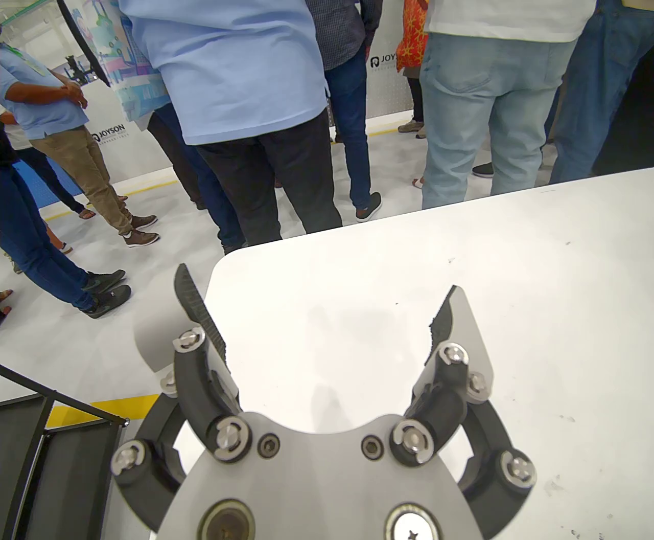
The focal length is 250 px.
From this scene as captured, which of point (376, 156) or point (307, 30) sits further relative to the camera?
point (376, 156)

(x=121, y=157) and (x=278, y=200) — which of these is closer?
(x=278, y=200)

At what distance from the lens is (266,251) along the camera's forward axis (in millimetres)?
454

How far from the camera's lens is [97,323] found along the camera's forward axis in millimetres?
1366

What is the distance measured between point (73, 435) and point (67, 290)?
737 mm

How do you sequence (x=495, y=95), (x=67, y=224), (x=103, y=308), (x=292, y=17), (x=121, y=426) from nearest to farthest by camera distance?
1. (x=292, y=17)
2. (x=495, y=95)
3. (x=121, y=426)
4. (x=103, y=308)
5. (x=67, y=224)

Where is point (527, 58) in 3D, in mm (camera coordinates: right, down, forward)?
(500, -523, 522)

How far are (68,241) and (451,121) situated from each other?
10.336ft

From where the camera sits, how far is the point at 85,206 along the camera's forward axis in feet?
8.32

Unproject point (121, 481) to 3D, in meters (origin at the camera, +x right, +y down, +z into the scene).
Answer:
(-0.051, 0.053, 0.057)

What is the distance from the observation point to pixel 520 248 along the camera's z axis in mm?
351

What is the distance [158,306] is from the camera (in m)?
0.09

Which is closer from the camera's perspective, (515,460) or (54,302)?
(515,460)

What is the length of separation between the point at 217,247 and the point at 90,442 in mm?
1162

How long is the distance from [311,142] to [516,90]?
0.57 m

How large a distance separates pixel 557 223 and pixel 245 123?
0.66m

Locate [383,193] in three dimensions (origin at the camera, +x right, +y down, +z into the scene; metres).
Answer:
(0.468, -0.593, 1.732)

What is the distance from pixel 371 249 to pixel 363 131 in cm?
111.7

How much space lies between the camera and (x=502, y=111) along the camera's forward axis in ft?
2.20

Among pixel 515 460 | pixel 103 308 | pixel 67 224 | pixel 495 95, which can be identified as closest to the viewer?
pixel 515 460

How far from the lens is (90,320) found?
1394 mm

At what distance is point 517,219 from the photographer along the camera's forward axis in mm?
394

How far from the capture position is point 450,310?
9.7cm
